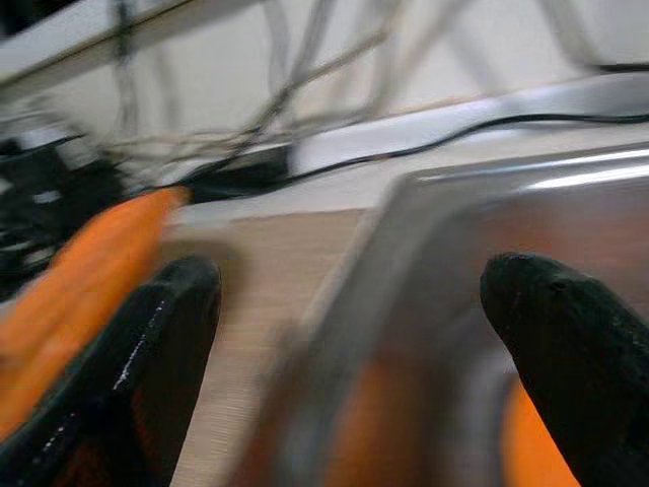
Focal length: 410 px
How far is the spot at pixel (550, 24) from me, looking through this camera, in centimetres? 33.3 cm
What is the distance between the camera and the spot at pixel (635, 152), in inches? 11.1 in
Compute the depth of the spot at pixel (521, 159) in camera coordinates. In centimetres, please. 32.2 cm
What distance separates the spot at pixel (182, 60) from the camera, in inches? 18.6 in
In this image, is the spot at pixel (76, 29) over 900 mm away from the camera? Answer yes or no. no
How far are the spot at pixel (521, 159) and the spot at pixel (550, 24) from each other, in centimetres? 11.8 cm
